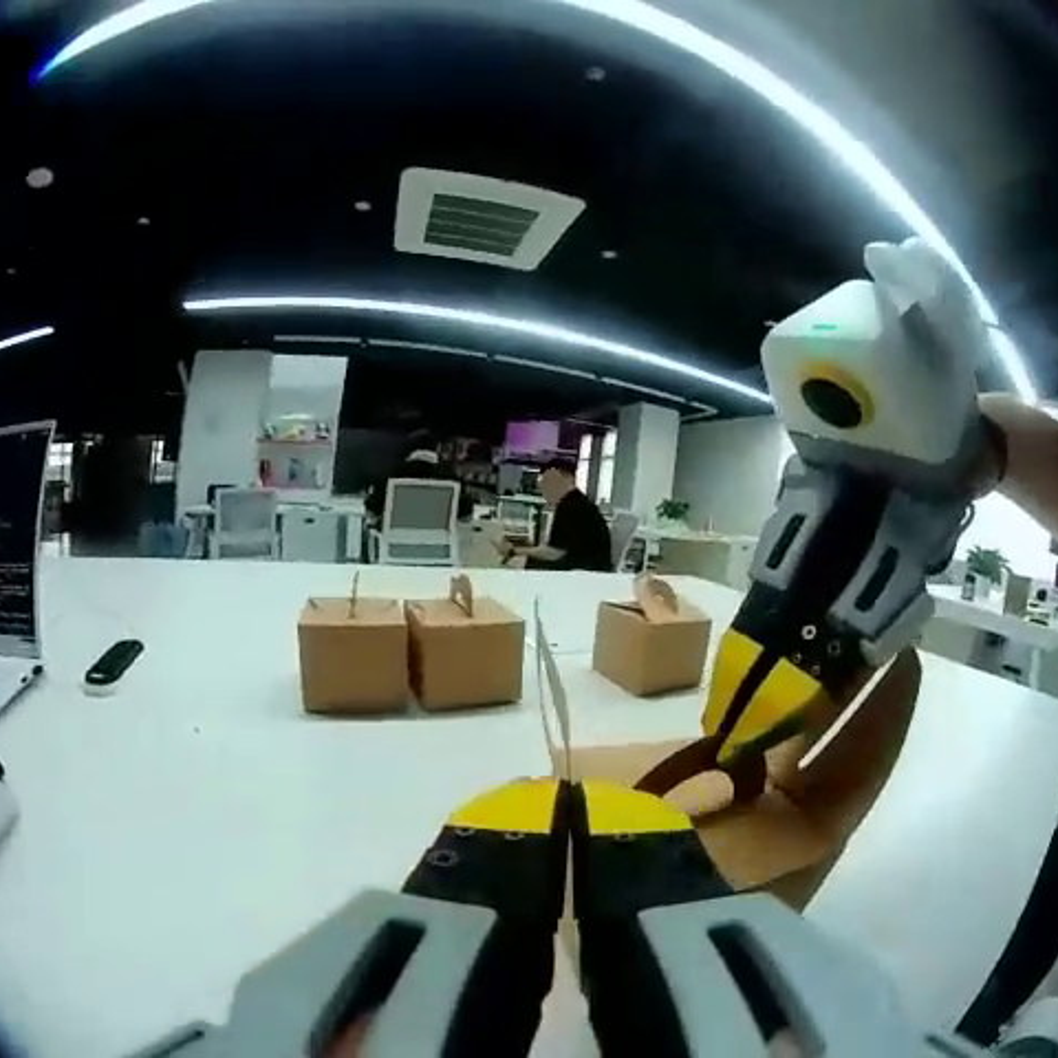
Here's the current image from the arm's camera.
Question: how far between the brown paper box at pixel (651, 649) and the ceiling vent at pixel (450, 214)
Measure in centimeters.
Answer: 250.7 cm

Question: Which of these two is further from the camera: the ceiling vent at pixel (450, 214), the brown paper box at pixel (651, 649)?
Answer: the ceiling vent

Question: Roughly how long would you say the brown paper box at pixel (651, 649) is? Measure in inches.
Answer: 5.3 in

